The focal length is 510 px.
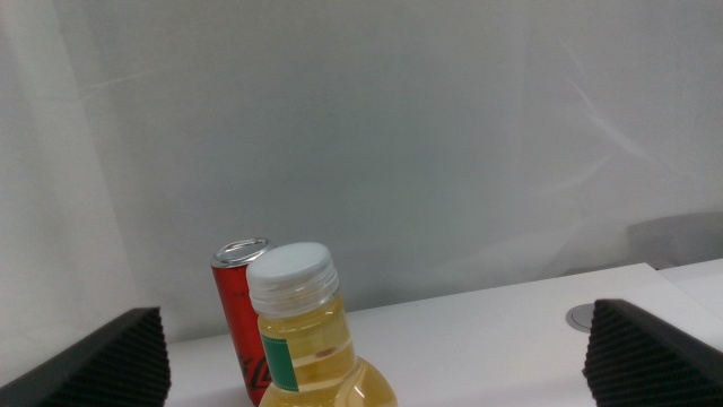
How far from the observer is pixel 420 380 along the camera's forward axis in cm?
46.2

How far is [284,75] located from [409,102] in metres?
0.141

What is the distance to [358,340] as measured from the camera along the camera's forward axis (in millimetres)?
545

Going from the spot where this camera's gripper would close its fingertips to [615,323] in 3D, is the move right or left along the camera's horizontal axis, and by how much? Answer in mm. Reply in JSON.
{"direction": "right", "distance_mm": 47}

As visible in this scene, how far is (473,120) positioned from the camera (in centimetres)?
58.2

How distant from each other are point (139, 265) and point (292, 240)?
0.598 ft

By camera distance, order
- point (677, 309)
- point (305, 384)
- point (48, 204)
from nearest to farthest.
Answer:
point (305, 384)
point (677, 309)
point (48, 204)

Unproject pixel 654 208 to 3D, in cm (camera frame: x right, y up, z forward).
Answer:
(37.2, -0.3, 63.5)

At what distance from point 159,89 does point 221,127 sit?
7.4 centimetres

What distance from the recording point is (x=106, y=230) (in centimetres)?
59.3

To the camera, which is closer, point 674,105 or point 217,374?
point 217,374

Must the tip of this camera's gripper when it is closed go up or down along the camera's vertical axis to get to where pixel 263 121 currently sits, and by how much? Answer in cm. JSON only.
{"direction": "up", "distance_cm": 12.6}

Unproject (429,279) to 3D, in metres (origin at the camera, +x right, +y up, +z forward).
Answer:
(0.094, -0.092, 0.635)

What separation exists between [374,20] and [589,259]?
1.292ft

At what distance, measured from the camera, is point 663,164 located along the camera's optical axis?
2.033 ft

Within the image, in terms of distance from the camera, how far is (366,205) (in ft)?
1.978

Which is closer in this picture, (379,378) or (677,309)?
(379,378)

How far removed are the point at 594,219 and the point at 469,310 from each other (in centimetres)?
20.5

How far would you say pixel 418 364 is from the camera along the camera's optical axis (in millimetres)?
486

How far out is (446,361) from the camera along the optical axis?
484mm

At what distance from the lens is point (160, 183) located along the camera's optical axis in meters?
0.581

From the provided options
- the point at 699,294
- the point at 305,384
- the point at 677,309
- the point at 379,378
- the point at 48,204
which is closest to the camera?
the point at 305,384

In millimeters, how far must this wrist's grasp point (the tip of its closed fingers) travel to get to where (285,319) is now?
107

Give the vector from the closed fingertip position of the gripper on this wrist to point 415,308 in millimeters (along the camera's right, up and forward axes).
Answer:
(64, -87, 477)

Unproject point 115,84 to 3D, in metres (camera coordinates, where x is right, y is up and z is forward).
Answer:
(-0.254, 0.130, 0.547)

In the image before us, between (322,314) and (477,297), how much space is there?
0.412 metres

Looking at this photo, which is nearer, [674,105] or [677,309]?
[677,309]
